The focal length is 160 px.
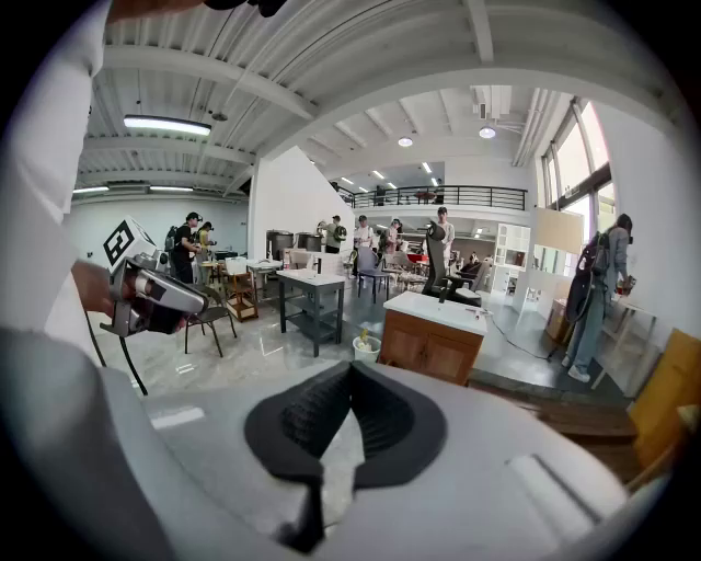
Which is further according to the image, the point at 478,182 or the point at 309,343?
the point at 478,182

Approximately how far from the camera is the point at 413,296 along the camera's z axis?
4.087 ft

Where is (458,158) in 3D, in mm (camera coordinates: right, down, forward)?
(4300, -4925, 5095)

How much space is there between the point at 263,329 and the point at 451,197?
24.740 ft

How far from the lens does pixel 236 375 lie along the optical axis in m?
1.185

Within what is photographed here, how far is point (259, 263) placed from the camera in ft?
7.833

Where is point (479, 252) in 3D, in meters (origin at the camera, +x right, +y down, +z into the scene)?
(5.506, -1.191, 6.079)

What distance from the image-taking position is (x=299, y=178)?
381.5cm

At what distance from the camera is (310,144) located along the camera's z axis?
247.48 inches

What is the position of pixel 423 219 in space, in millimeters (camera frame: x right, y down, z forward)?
(3197, -2707, 6830)

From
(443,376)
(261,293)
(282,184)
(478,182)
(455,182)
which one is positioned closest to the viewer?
(443,376)

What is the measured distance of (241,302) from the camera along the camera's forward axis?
102.03 inches

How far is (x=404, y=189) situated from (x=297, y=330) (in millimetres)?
7483

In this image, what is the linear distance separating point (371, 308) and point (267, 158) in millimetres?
3217

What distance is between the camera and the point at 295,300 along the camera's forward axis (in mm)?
1895

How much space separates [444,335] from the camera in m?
0.838

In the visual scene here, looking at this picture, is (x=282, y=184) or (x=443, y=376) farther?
(x=282, y=184)

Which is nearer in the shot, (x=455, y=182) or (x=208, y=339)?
(x=208, y=339)

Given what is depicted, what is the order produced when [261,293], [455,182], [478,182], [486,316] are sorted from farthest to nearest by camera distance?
[455,182] > [478,182] > [261,293] > [486,316]

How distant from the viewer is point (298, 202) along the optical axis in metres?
3.960

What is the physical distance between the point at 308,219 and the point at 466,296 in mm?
4171

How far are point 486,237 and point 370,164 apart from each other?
6.221 meters

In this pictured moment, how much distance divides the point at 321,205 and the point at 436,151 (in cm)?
545.6
